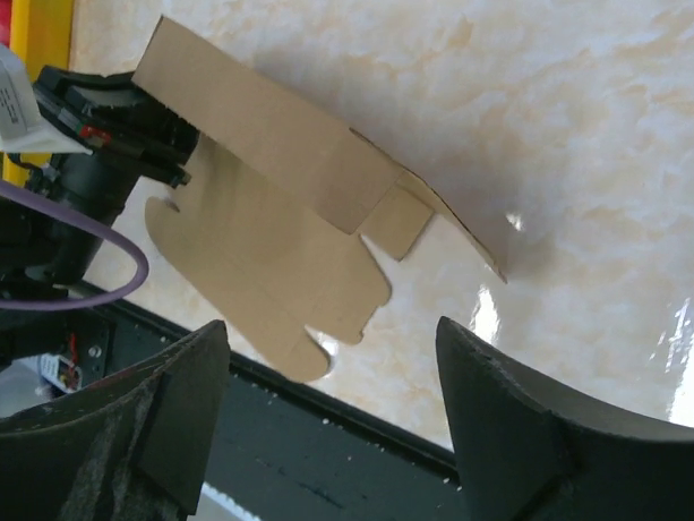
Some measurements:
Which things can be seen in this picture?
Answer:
Cardboard, gripper fingers, black robotic parts, a purple cable, a marbled surface
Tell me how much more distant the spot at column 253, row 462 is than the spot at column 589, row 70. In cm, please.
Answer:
12.9 centimetres
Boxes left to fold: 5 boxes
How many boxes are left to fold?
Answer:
There are 5 boxes left to fold.
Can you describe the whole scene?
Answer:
A partly unfolded piece of brown cardboard lies on a glossy, marbled cream surface. Black robotic parts and a looping purple cable are at the left, with two dark gripper fingers at the bottom. A bit of something yellow and red shows in the top left corner.
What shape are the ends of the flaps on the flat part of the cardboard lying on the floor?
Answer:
The flap ends have rounded corners.
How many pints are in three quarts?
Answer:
Six pints
